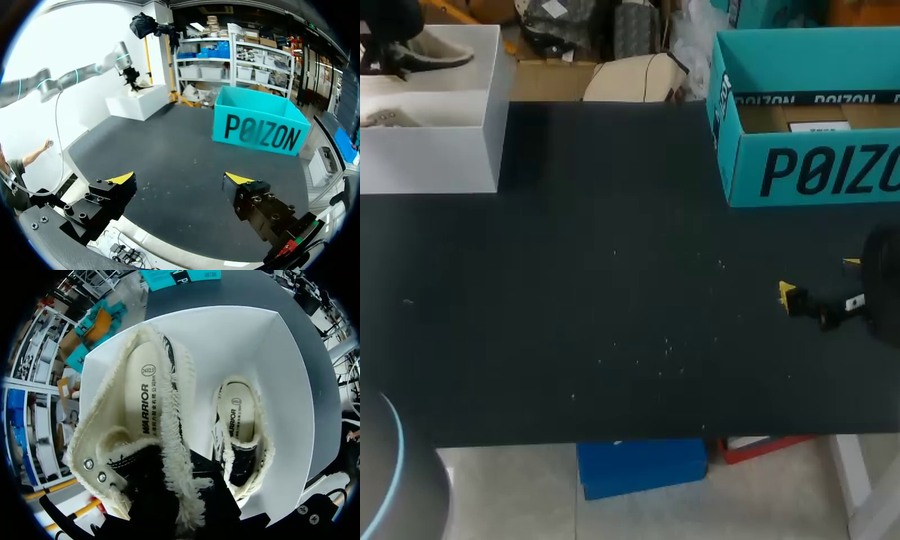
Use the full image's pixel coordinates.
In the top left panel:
**Question:** What's the additional depth of the surface at (86, 137) compared with the table near (169, 146), in cm? No need to be exact. Answer in JSON.
**Answer:** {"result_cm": 12}

**Question:** distance camera the surface at (133, 142)
Report lengths in cm. No need to be exact. Answer in JSON.
**Answer:** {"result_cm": 51}

**Question:** Checking: how far is the surface at (184, 100) from my camera right now, in cm? No need to be exact. Answer in JSON.
**Answer:** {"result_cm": 232}

**Question:** Hey, which is nearer the camera, the surface at (160, 152) or the surface at (148, 110)? Answer in JSON.
**Answer:** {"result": "surface at (160, 152)"}

**Question:** What's the camera depth reading for the surface at (194, 103), in cm? No need to be exact. Answer in JSON.
**Answer:** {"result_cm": 245}

**Question:** Estimate the distance that separates the table near (169, 146) and the surface at (193, 191). Report lengths in cm. No need to be exact. Answer in JSON.
**Answer:** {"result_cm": 21}

**Question:** Where along the depth axis is the surface at (193, 191), counting from the camera, in cm? No need to be exact. Answer in JSON.
**Answer:** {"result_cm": 30}

